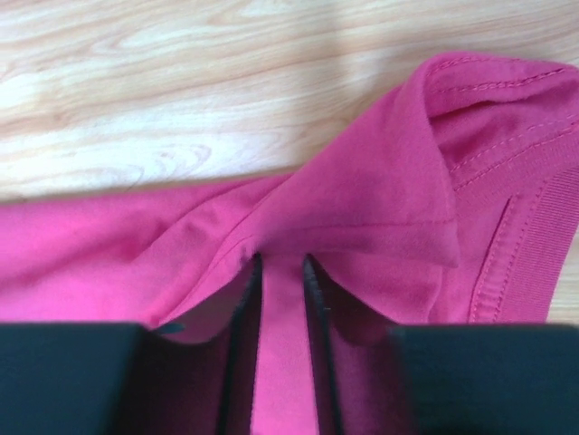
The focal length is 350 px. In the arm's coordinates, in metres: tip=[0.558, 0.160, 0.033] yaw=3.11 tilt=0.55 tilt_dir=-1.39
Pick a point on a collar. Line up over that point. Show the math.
Collar: pixel (520, 236)
Where the gripper would land: (282, 263)
Gap right in the image: about 0.092 m
Gap up in the image: about 0.017 m
Image right, in the arm's axes = (cos(yaw), sin(yaw)) = (cos(3.11), sin(3.11)) = (-1.000, 0.032)
Image up, in the arm's axes = (-sin(yaw), cos(yaw)) = (-0.032, -1.000)
Move = gap right * image right + gap up * image up = 0.092 * (-1.000, 0.032) + 0.017 * (-0.032, -1.000) = (-0.093, -0.014) m
New position = tip + move = (0.558, 0.160) + (-0.093, -0.014) = (0.465, 0.146) m
Distance to move = sqrt((-0.093)^2 + (-0.014)^2) = 0.094 m
Lined up already (within 0.02 m)? 0.094 >= 0.02, so no
